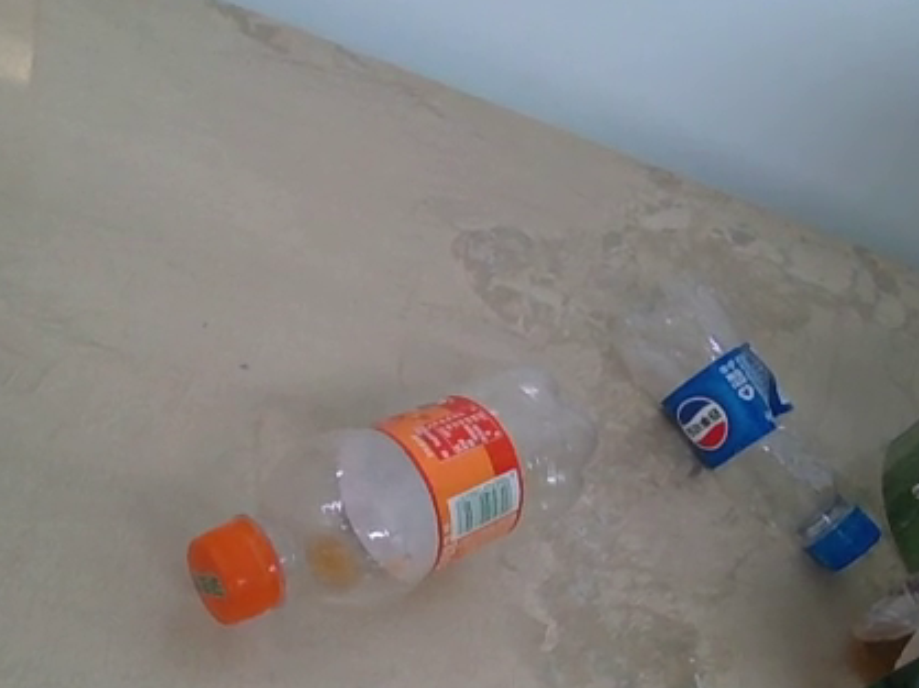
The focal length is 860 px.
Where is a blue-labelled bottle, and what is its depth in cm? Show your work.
Location: (682, 350)
Endpoints: (646, 300), (843, 567)
Size in the image = √((843 − 646)² + (567 − 300)²) = 332 px
True size ≈ 15.7 cm
Depth = focal length × true size / size in the image = 860 × 15.7 / 332 = 40.7 cm
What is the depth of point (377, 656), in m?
0.309
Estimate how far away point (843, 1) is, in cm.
49.7
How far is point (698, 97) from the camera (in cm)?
55.1
